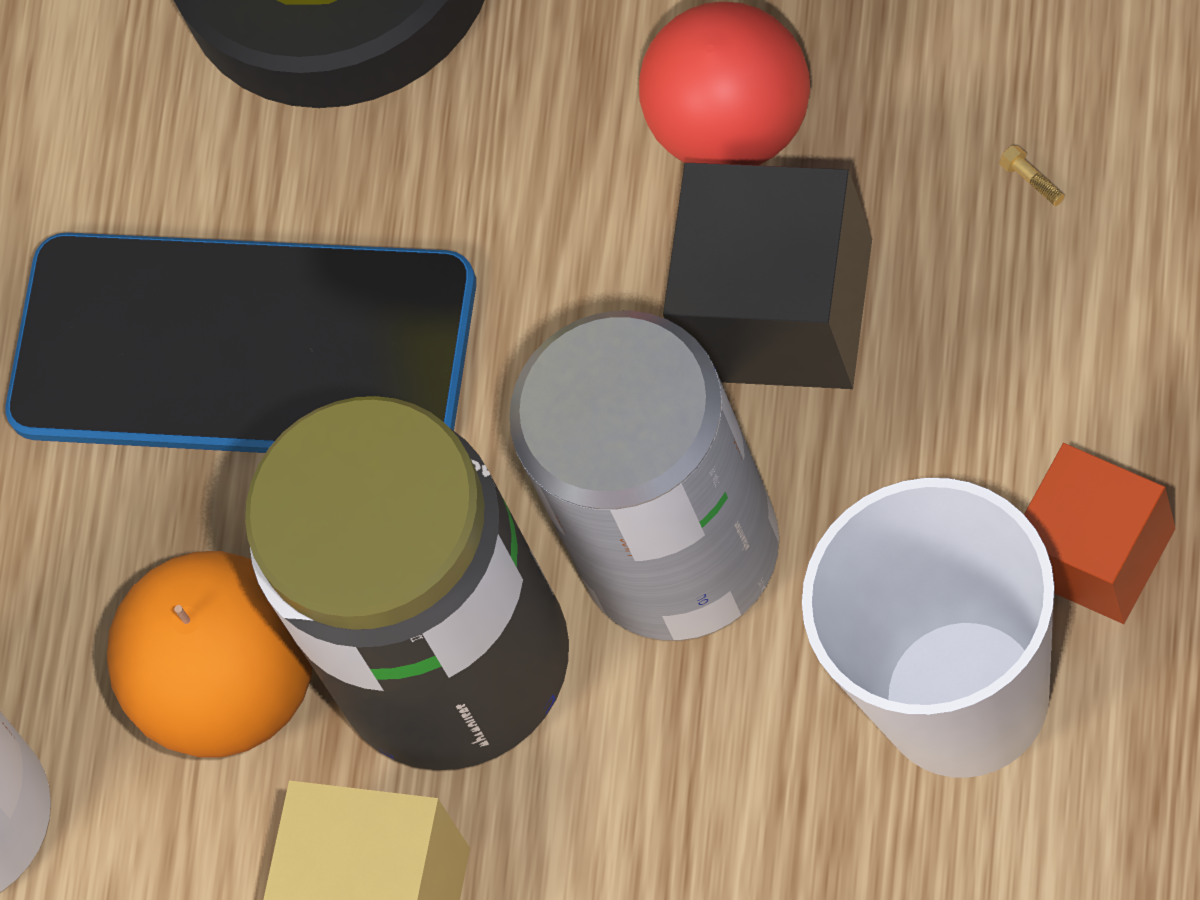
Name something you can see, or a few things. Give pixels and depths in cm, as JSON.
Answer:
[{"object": "bolt", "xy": [1029, 173], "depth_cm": 183.1}, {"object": "phone", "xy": [229, 337], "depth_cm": 186.1}]

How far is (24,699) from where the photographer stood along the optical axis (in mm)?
1833

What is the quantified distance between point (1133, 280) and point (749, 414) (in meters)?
0.133

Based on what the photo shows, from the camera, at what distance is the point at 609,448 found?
169.3 centimetres

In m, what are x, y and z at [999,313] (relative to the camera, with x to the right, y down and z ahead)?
(0.131, -0.045, 1.821)

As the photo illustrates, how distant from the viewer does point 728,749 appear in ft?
5.838

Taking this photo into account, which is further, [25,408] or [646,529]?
[25,408]

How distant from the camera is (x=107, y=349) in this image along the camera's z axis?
186.8 centimetres

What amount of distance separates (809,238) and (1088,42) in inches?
5.37

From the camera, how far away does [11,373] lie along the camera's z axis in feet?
6.145

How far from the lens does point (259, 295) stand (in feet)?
6.119

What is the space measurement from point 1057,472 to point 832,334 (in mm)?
86

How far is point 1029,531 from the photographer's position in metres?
1.691

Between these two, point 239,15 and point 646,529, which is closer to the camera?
point 646,529

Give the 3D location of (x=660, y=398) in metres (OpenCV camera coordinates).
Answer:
(0.018, -0.016, 1.697)

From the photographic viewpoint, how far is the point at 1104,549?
1743 millimetres

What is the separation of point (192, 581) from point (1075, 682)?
283 mm
